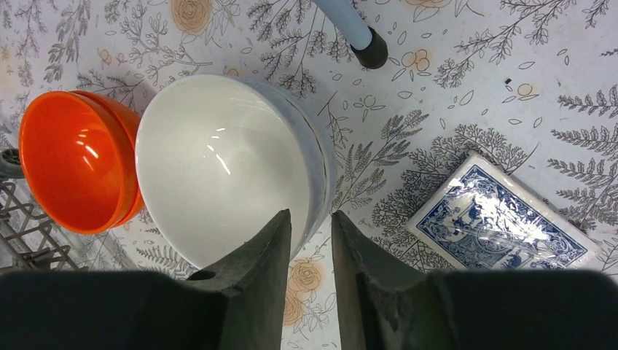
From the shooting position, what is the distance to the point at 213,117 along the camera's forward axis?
0.199 meters

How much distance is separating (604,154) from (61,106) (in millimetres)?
373

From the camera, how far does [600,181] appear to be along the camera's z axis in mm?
187

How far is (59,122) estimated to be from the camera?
0.830 feet

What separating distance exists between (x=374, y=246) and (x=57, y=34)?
381 millimetres

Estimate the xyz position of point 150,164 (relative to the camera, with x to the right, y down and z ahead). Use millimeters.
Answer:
(-98, -9, 191)

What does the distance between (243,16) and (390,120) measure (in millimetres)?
137

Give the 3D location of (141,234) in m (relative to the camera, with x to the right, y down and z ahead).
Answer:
(-0.180, 0.059, 0.330)

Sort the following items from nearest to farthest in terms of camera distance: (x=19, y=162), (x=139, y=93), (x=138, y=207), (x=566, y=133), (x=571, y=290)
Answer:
(x=571, y=290) < (x=566, y=133) < (x=138, y=207) < (x=139, y=93) < (x=19, y=162)

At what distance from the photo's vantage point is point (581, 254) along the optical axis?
7.16 inches

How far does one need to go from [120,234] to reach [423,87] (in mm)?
335

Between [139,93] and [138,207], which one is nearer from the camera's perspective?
[138,207]

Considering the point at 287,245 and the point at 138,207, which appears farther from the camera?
the point at 138,207

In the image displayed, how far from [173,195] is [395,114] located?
6.22 inches

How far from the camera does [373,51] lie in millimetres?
192

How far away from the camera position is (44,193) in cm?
26.3

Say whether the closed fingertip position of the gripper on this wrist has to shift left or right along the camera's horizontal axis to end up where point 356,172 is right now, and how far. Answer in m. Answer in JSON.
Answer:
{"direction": "right", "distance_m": 0.034}

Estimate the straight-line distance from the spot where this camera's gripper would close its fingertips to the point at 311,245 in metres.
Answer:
0.120

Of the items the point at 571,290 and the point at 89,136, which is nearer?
the point at 571,290

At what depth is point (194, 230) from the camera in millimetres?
205

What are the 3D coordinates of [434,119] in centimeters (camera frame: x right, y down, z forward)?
(8.2, -4.0, 21.0)

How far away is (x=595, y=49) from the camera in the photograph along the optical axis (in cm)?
17.4

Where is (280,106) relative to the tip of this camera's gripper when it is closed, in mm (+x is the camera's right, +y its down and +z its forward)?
(-15, -54, 4)

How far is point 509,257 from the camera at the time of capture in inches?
7.71

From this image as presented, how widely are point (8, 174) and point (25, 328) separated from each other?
0.416 metres

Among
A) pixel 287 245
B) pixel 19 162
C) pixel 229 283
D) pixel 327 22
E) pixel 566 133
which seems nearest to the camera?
pixel 229 283

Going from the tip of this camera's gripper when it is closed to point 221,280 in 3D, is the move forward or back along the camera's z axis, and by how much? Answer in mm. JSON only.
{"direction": "back", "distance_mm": 79}
